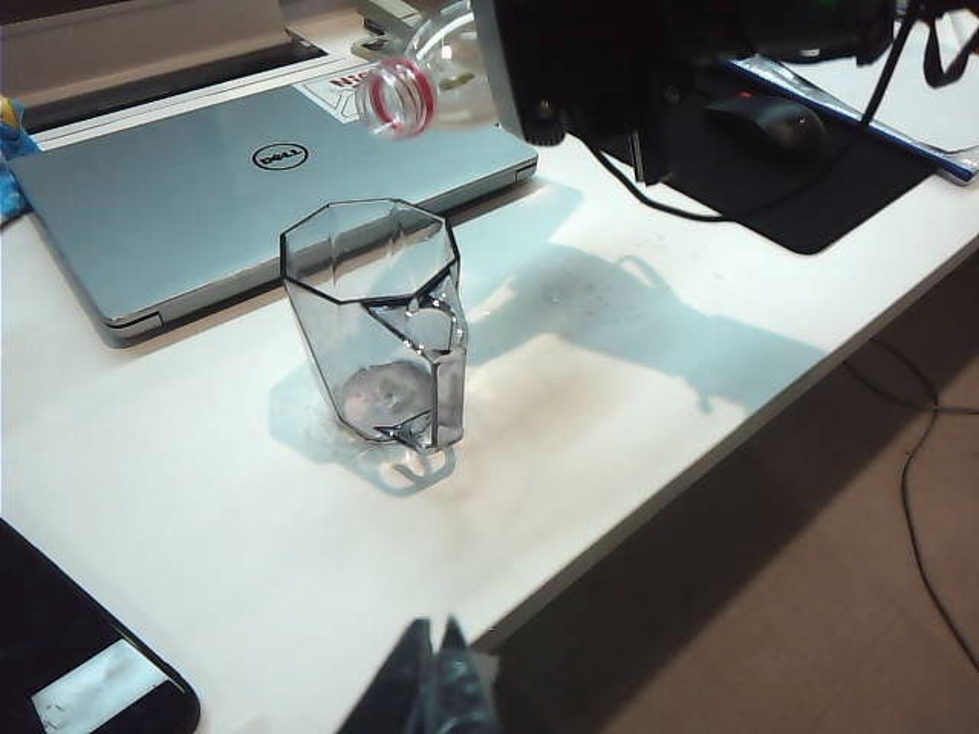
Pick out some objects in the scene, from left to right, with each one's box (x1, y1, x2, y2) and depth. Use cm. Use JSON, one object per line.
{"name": "black tablet", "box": [0, 520, 200, 734], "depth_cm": 26.7}
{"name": "silver Dell laptop", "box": [11, 83, 537, 346], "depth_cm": 45.2}
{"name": "clear plastic cup", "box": [280, 199, 468, 453], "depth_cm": 35.4}
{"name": "black mouse pad", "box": [665, 70, 935, 254], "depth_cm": 55.6}
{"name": "black computer mouse", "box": [704, 93, 828, 154], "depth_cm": 56.0}

